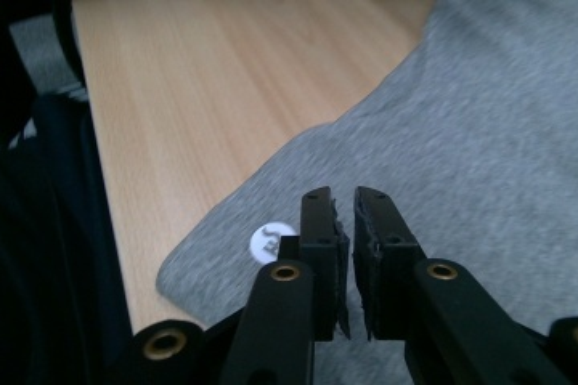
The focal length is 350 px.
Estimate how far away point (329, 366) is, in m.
0.11
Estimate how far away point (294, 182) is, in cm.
15.3
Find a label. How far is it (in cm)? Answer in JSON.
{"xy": [264, 241], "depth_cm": 13.9}
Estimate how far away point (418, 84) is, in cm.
17.9
